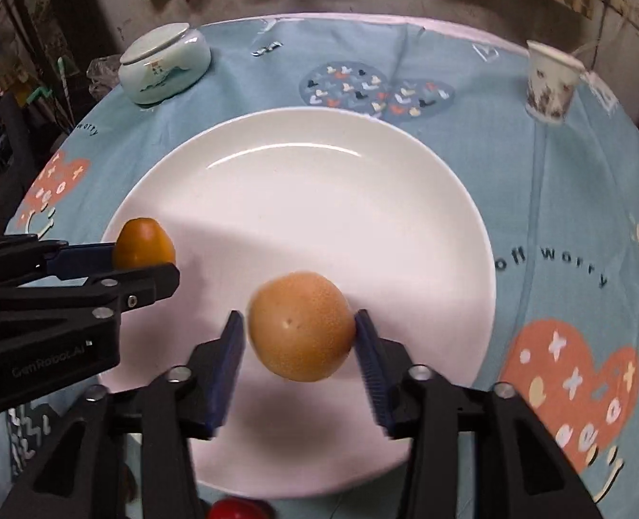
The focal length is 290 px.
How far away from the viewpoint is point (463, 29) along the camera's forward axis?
0.33 metres

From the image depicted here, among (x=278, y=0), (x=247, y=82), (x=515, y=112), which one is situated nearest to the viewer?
(x=515, y=112)

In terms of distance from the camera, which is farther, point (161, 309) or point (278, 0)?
point (278, 0)

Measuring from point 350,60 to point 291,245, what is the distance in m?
0.26

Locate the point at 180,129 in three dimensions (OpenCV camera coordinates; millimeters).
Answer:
(-147, -138, 265)

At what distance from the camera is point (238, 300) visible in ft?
0.57

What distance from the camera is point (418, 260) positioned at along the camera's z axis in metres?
0.17

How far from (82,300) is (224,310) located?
0.330 ft

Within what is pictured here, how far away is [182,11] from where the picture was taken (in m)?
0.76

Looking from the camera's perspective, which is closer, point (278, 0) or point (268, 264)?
point (268, 264)

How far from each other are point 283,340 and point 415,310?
0.09 metres

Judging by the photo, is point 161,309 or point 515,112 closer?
point 161,309

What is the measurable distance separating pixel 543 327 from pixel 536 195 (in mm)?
111

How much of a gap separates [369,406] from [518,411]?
0.297 ft

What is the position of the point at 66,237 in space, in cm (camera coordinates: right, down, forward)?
(-25.5, -1.8, 21.5)

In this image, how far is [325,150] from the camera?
0.21m

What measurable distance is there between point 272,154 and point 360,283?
119 mm

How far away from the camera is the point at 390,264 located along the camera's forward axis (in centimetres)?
17.1

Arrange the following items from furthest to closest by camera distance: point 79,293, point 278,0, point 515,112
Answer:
point 278,0
point 515,112
point 79,293

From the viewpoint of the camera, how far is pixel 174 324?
0.551 feet

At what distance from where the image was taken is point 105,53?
0.87 meters

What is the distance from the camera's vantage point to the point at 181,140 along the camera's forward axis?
25.6 cm

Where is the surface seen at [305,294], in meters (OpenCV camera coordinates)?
(-0.005, 0.013, 0.110)
